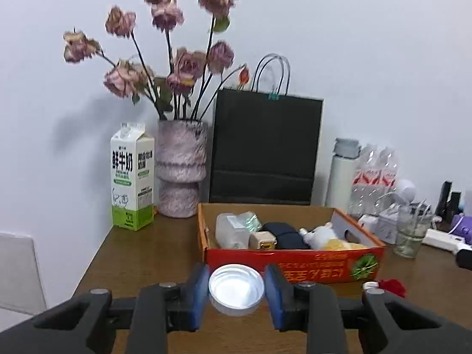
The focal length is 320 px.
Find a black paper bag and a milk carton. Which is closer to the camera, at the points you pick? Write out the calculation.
Black paper bag: pixel (265, 151), depth ≈ 74.7 cm
Milk carton: pixel (131, 182), depth ≈ 63.1 cm
Compare the depths: 63.1 < 74.7
Closer to the camera: milk carton
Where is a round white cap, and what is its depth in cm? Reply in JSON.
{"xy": [236, 289], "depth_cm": 14.1}
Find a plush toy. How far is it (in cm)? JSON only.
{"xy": [324, 238], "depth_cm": 56.0}
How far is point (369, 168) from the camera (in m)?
0.859
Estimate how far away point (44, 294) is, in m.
0.911
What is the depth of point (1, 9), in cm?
63.3
